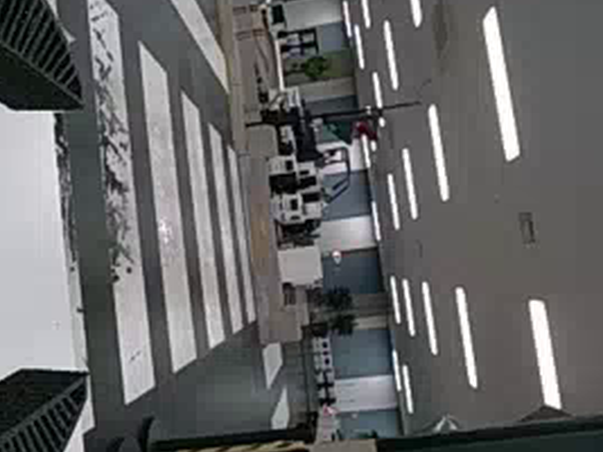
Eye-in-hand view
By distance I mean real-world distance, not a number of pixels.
Operator: Length of the straight line joining the spot at (213, 96) and the spot at (312, 39)? Round it. Answer in a sentence.
Robot: The estimated distance from the spot at (312, 39) to the spot at (213, 96) is 34 ft.
Operator: which one is more distant the spot at (394, 28) or the spot at (68, 206)
Answer in a sentence.
Robot: As for the spot at (394, 28) and the spot at (68, 206), the farther away is the spot at (394, 28).
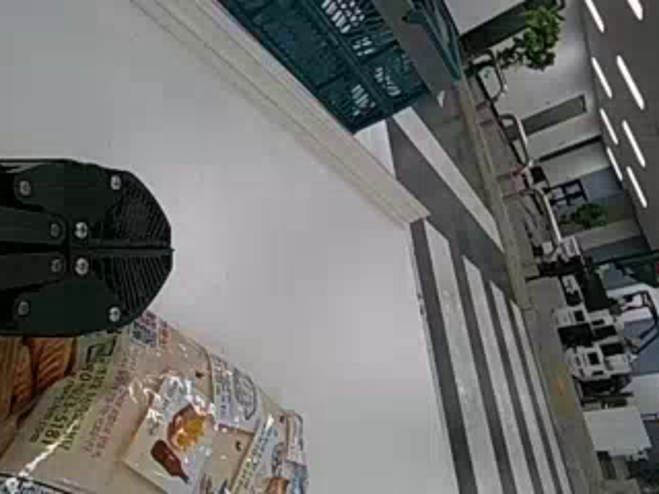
Operator: Length of the straight line joining the spot at (11, 108) and the spot at (435, 143)? Round it. Answer in a sentence.
Robot: The estimated distance from the spot at (435, 143) to the spot at (11, 108) is 16 ft.
Operator: which one is more distant the spot at (11, 108) or the spot at (435, 143)
Answer in a sentence.
Robot: As for the spot at (11, 108) and the spot at (435, 143), the farther away is the spot at (435, 143).
